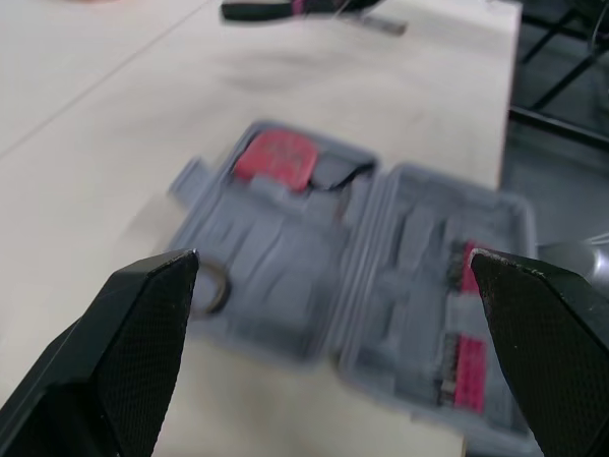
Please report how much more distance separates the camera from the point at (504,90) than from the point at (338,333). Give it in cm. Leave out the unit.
22.8
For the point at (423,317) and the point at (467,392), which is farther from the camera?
point at (423,317)
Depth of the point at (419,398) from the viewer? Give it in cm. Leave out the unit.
23.3
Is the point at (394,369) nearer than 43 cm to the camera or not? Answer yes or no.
Yes
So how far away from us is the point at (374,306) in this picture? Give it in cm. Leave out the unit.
26.5
